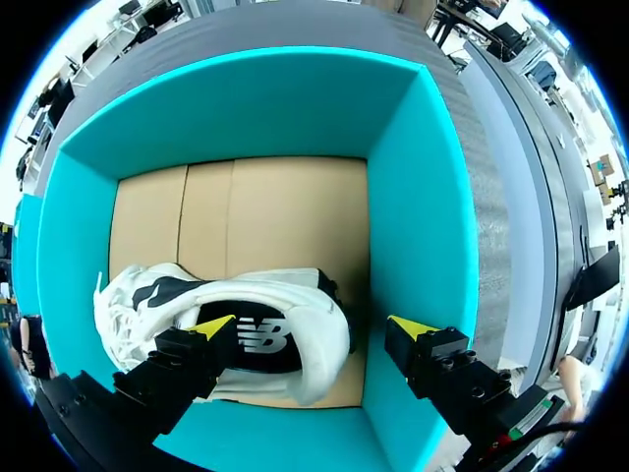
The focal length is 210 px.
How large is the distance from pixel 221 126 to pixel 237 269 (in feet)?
0.446

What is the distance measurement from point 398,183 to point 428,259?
0.211 ft

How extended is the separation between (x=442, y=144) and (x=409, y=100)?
50mm

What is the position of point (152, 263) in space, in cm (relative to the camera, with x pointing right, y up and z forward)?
(-19.0, -2.6, 19.2)

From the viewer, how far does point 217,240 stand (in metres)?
0.198

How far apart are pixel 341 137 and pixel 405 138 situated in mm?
70

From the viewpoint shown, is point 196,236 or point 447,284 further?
point 196,236

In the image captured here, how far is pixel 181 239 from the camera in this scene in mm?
197

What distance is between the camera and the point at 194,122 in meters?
0.132

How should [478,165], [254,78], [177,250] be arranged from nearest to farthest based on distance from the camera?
[254,78] → [177,250] → [478,165]

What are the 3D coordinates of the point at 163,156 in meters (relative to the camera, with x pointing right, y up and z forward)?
(-0.169, 0.095, 0.176)

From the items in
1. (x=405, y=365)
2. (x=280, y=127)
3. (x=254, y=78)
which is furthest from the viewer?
(x=280, y=127)

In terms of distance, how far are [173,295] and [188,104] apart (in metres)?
0.139

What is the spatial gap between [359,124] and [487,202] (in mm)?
239

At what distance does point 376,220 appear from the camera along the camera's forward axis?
186mm

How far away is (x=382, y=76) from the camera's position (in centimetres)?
9.4

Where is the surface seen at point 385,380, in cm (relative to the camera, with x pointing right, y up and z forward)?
(6.0, -11.4, 13.5)

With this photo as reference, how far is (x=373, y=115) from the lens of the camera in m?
0.137

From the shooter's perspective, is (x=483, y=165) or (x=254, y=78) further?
(x=483, y=165)

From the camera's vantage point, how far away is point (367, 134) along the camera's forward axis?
165 millimetres

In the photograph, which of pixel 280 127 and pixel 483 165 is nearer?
pixel 280 127

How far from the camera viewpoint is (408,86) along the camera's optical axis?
0.097 metres

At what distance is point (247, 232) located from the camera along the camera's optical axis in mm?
199
